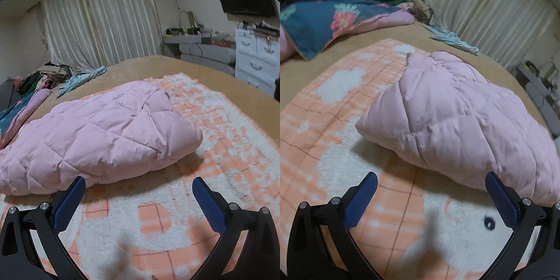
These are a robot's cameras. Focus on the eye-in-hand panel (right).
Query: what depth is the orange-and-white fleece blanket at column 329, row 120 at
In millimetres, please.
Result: It's about 180 millimetres away.
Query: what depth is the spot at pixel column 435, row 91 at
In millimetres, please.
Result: It's about 140 millimetres away.
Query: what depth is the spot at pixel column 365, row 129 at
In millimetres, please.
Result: It's about 142 millimetres away.
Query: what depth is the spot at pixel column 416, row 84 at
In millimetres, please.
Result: It's about 139 millimetres away.
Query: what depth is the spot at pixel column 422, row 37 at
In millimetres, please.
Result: It's about 668 millimetres away.
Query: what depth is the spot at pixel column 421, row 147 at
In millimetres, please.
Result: It's about 135 millimetres away.
